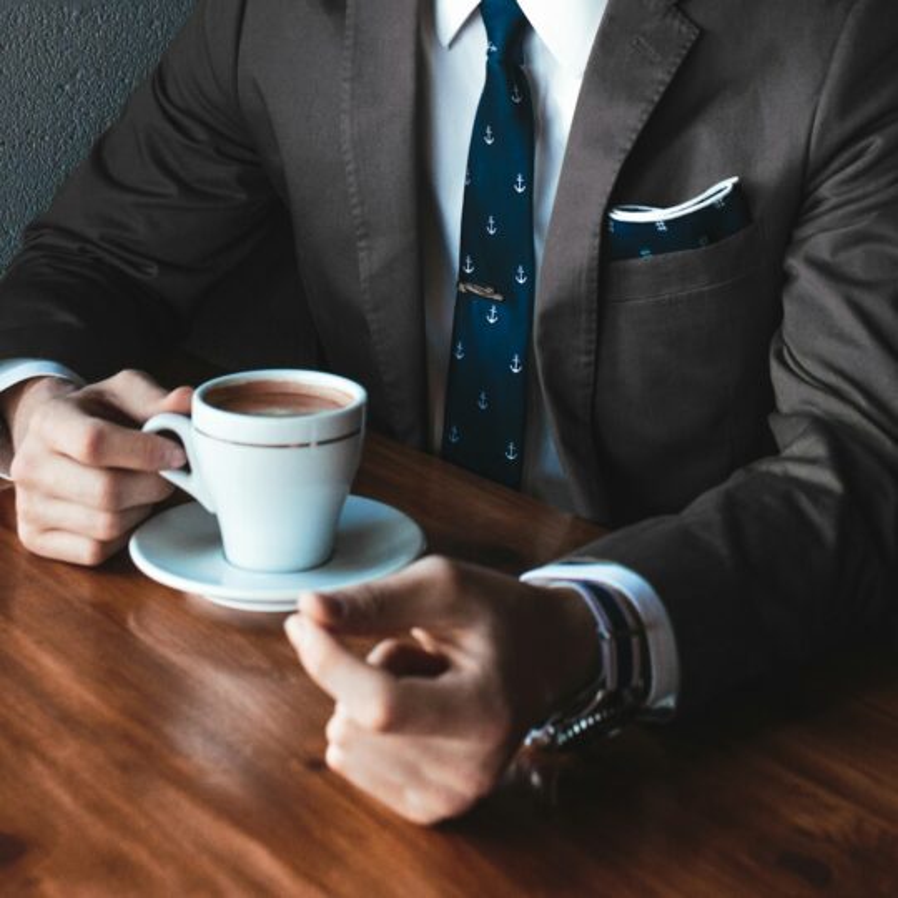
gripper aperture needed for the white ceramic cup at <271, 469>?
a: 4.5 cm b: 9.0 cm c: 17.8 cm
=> b
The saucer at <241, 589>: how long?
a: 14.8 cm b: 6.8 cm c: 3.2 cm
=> a
